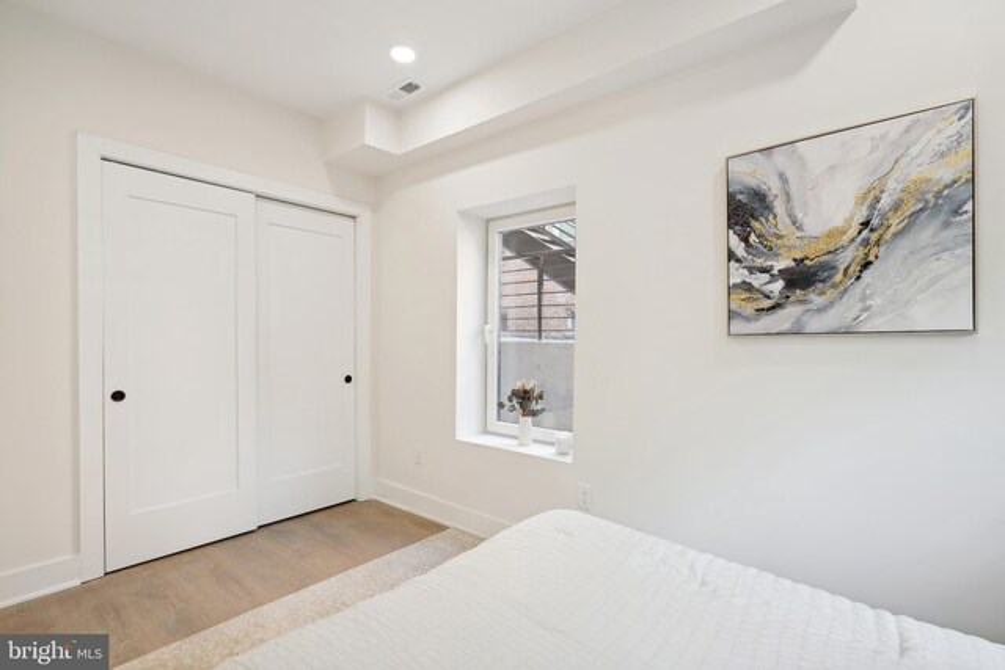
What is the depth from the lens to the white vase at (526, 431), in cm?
289.6
